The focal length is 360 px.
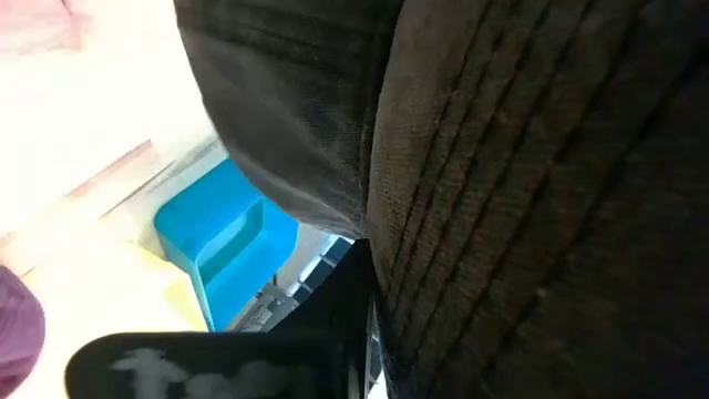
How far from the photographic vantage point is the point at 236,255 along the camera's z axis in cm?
59.3

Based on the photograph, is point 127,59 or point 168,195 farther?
point 168,195

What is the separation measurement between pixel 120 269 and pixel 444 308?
38.2cm

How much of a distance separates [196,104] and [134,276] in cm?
18.2

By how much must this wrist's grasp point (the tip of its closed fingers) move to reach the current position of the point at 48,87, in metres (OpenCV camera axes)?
(-0.187, -0.084, 0.098)

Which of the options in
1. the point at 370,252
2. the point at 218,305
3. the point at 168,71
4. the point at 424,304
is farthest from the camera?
the point at 218,305

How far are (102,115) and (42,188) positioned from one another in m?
0.062

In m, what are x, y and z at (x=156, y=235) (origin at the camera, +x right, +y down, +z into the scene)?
(-0.204, 0.037, 0.374)

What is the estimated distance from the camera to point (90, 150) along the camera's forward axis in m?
0.253

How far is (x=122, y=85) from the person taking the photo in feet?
0.812

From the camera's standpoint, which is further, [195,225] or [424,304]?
[195,225]

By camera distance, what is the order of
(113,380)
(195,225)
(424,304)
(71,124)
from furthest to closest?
(195,225) > (71,124) > (424,304) > (113,380)

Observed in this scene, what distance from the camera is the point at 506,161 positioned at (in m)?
0.054

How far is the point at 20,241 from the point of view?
245 mm

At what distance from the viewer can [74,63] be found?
21.2 cm

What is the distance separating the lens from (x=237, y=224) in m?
0.534

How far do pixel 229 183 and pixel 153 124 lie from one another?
0.369ft

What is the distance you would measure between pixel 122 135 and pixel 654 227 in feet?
1.030

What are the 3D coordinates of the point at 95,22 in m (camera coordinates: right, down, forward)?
(-0.151, -0.104, 0.210)

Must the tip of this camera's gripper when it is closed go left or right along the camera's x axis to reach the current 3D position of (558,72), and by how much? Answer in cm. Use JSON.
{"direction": "right", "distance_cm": 1.7}

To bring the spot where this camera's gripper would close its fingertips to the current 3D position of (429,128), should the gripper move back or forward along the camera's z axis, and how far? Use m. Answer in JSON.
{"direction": "back", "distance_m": 0.039}

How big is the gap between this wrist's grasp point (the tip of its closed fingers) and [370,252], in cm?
1.8

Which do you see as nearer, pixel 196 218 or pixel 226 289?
pixel 196 218

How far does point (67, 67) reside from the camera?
0.210 metres

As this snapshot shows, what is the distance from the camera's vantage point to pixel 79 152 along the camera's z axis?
0.810 ft

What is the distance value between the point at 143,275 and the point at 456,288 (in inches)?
14.47

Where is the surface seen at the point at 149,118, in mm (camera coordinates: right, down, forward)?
(-160, -65, 282)
